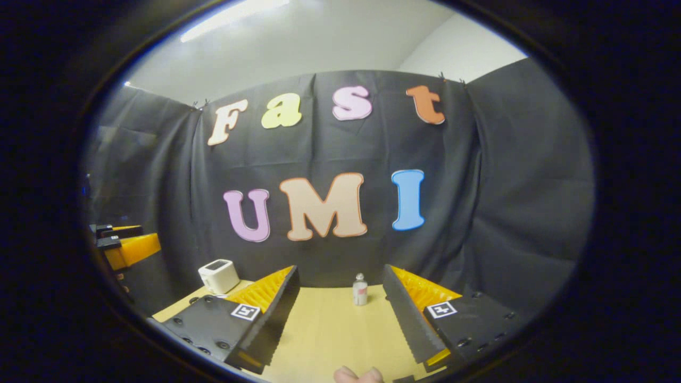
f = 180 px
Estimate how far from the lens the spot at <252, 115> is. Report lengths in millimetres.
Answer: Around 687mm.
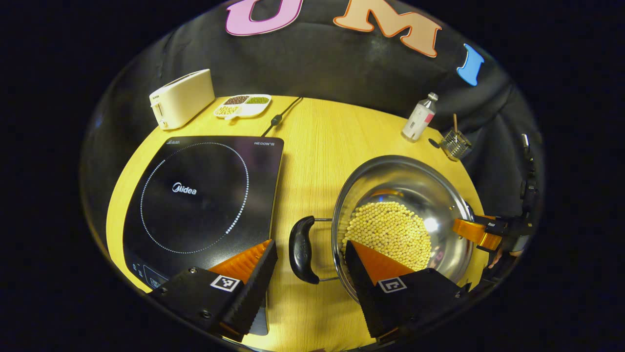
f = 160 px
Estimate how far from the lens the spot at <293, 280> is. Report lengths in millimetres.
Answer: Around 159mm.
